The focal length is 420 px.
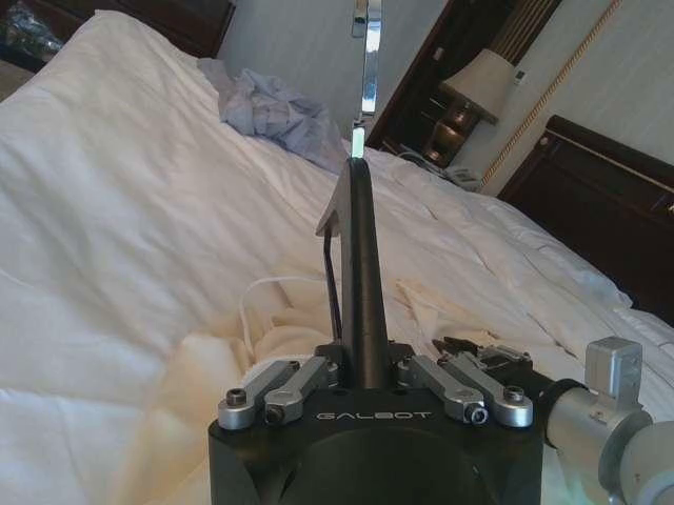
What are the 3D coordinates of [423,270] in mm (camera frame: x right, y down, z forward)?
(167, 27, 829)

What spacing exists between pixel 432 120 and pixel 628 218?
7.138 feet

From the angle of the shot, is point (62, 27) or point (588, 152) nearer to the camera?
point (588, 152)

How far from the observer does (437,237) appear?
1.083m

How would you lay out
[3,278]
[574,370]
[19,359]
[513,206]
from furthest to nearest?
[513,206]
[574,370]
[3,278]
[19,359]

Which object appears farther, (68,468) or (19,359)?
(19,359)

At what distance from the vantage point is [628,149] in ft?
6.298

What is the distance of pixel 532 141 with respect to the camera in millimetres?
2417

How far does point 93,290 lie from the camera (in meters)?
0.341

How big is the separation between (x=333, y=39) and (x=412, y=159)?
5.108 feet

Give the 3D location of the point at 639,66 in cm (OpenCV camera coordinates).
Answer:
(147.5, -93.9, 203.3)

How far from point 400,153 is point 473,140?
64.4 centimetres

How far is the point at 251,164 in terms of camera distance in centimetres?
80.2

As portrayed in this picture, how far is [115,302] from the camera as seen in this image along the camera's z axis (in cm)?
34.5

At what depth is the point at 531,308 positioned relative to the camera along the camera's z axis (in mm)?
990

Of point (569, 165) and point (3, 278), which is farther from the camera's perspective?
point (569, 165)

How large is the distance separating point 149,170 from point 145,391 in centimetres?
35.9

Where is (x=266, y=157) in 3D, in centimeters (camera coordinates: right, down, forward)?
(-15.6, -21.3, 88.4)

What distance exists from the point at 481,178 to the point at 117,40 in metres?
2.182

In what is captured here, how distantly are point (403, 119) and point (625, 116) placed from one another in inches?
79.98

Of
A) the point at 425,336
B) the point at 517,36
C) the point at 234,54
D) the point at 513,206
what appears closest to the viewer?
the point at 425,336

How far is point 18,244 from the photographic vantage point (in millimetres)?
332

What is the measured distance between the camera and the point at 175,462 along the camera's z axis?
25.5 cm
